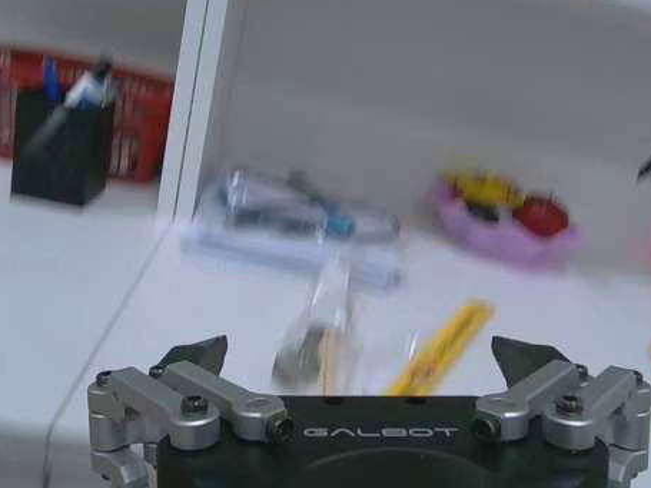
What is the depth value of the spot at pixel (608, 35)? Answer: 78.7 cm or so.
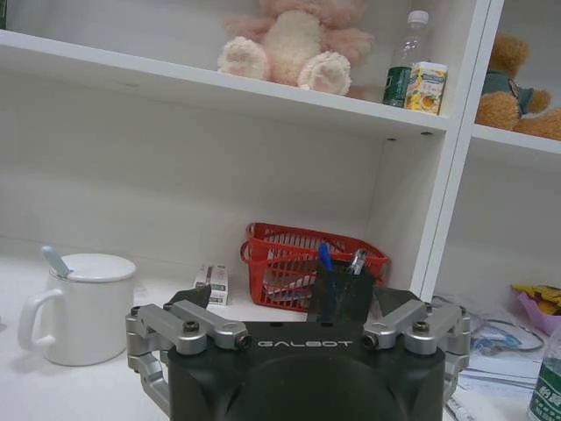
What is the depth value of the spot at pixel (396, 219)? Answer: 60.0 cm or so.
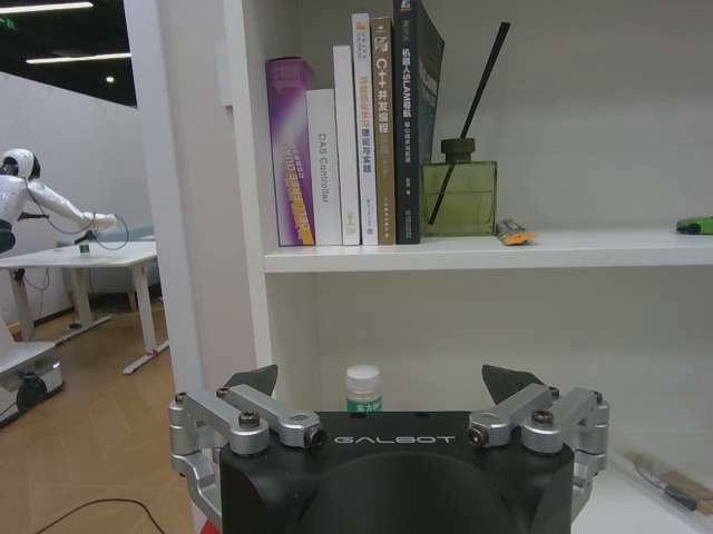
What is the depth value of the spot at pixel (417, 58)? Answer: 44.8 cm or so.
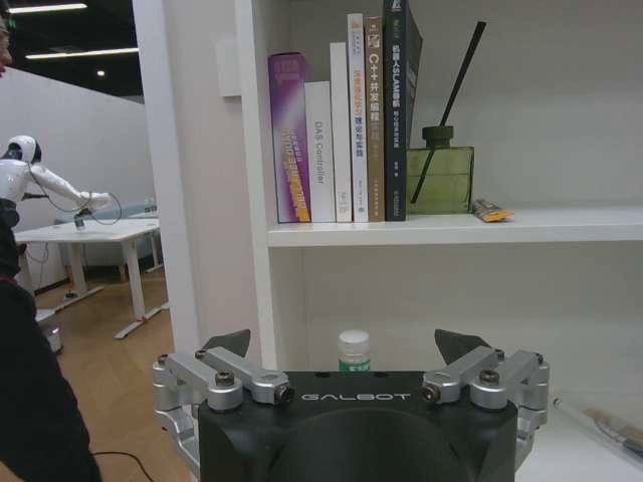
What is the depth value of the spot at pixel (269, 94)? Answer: 47.6 cm or so.
